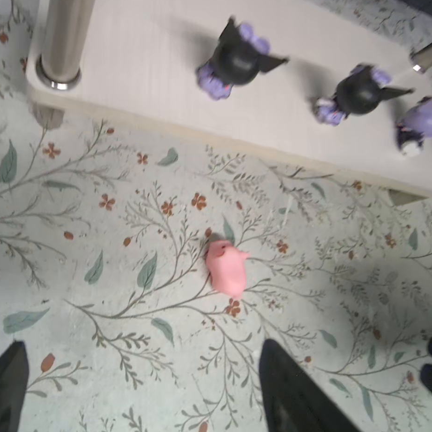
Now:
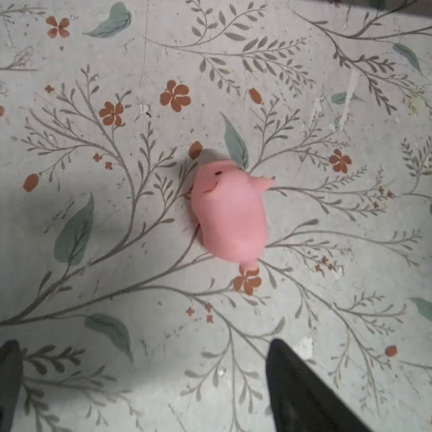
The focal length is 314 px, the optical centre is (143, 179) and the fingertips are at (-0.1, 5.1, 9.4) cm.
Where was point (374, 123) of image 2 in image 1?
[300, 226]
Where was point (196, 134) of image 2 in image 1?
[208, 223]
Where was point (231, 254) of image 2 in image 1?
[229, 292]
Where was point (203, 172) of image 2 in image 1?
[214, 245]
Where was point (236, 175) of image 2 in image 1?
[232, 248]
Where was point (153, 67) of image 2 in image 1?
[188, 184]
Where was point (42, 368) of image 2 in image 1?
[129, 345]
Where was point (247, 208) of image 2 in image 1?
[237, 267]
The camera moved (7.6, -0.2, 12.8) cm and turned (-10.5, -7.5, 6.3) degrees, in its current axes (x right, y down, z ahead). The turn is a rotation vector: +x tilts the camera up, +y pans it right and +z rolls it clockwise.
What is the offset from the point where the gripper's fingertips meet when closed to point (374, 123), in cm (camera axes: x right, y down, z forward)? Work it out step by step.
Match in image 1: (300, 226)
Lens distortion: small, but non-square pixels can throw off triangulation
Depth ≈ 19.4 cm
Right of the camera ≈ 14.3 cm
Down from the camera ≈ -3.3 cm
Offset = (right, down, depth) - fingertips = (14.3, -3.3, 19.4) - (-0.1, 5.1, 9.4) = (14.4, -8.4, 10.0) cm
If I closed now, would that point be between the fingertips? no
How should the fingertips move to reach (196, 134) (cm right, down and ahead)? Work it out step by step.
Match in image 1: (208, 223)
Lens distortion: small
Corrected for the turn = (208, 223) rotated by (10.5, 7.5, -6.3) degrees = (253, 156)
Disparity in x = 253 - 196 = 57 px
Pixels from centre = 253 - 143 = 110 px
Depth = (focal length * move right - pixels from centre * move ahead) / disparity = (314 * 7.6 - 110 * 12.8) / 57 = (2386.4 - 1408) / 57 = 978.4 / 57 = 17.2 cm
Right of the camera ≈ 2.9 cm
Down from the camera ≈ -2.3 cm
Offset = (right, down, depth) - fingertips = (2.9, -2.3, 17.2) - (-0.1, 5.1, 9.4) = (3.0, -7.4, 7.8) cm
If I closed now, would that point be between the fingertips? no
